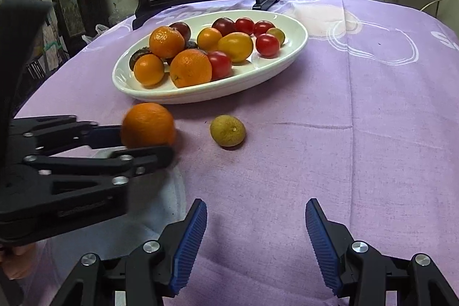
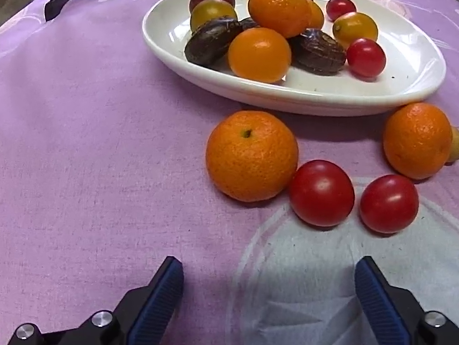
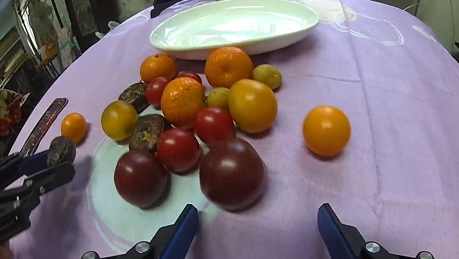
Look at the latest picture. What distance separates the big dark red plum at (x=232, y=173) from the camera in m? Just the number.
0.10
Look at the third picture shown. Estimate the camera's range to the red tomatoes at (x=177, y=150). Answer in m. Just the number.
0.13
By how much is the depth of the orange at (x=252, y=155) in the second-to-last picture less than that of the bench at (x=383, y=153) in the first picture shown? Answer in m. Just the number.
0.04
